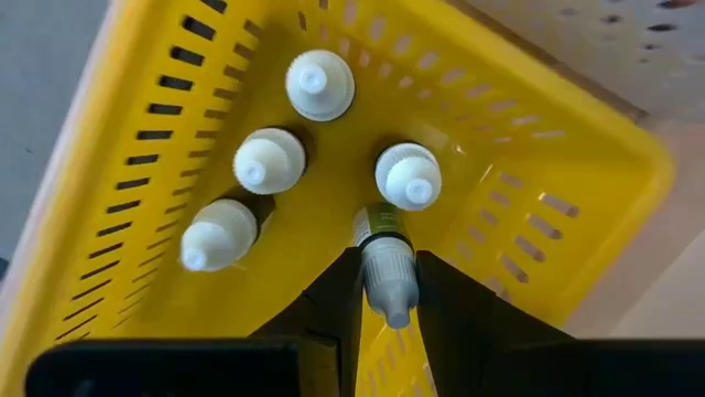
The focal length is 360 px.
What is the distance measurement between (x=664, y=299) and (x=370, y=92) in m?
0.14

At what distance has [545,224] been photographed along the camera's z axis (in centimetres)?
9.6

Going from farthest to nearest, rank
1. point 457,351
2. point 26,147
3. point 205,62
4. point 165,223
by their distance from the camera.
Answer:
point 26,147
point 165,223
point 205,62
point 457,351

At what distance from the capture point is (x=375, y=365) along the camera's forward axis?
0.472 feet

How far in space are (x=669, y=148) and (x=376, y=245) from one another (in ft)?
0.38

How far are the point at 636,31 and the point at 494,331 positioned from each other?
2.61 inches

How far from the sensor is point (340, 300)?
7.3 centimetres

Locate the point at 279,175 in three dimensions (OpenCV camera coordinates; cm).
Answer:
(-1.9, -0.6, 8.9)

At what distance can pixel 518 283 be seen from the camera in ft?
0.32

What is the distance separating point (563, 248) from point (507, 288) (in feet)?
0.06

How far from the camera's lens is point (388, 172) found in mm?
91

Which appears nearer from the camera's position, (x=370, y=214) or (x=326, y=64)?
(x=326, y=64)

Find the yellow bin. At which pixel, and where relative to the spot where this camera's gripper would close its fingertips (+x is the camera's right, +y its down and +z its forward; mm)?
(529,165), offset (44, -30, 0)

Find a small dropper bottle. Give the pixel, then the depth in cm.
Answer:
(386,265), 9.6 cm

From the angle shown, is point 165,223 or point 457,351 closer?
point 457,351

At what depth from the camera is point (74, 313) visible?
0.323ft

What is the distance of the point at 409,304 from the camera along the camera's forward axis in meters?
0.09

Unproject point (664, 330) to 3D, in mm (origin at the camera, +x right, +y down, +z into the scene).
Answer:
(129, 54, 147)

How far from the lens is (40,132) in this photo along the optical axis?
954 millimetres
